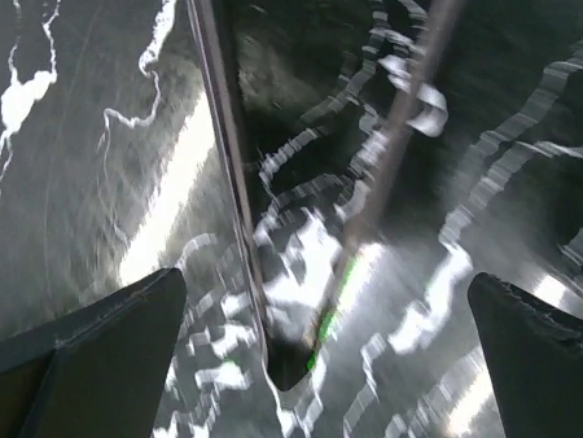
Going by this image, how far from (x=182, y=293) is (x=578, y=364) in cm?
11.0

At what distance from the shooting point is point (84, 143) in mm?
198

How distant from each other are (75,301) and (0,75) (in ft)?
0.300

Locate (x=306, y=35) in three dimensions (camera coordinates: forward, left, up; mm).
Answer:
(182, -6, 66)

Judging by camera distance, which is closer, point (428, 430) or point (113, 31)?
point (113, 31)

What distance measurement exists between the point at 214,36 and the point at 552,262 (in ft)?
0.522

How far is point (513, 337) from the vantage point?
116 millimetres

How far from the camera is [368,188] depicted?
0.196 m

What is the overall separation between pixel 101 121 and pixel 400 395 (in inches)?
6.62

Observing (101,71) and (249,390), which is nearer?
(101,71)

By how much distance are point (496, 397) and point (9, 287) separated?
0.193 m

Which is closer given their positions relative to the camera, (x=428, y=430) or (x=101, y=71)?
(x=101, y=71)

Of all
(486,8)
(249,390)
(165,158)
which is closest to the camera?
(486,8)

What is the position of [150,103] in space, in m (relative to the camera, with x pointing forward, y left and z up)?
(0.192, 0.052, 0.043)

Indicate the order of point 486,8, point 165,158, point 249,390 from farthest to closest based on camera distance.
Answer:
point 249,390 > point 165,158 > point 486,8

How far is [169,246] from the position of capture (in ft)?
0.682

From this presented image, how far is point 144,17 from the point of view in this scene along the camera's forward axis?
0.184 metres

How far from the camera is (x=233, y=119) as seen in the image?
0.192 m

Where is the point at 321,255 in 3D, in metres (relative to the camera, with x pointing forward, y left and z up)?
(0.205, -0.013, -0.015)

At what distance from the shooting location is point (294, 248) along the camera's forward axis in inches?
8.05

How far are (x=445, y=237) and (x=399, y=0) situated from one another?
0.091m

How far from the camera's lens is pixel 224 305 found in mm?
214

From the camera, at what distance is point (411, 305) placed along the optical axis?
8.20 inches
